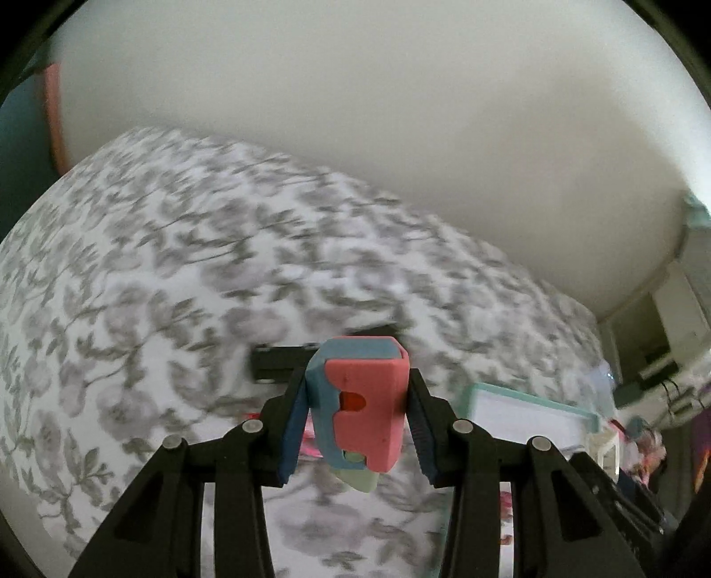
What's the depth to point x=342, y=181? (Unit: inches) About 17.0 inches
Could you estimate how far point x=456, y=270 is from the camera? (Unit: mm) About 386 millimeters
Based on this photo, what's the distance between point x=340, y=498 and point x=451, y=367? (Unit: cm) About 18.6 centimeters
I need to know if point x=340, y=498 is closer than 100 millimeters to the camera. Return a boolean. False
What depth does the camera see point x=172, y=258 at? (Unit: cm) About 27.0 centimeters
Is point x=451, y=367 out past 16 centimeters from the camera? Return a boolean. True
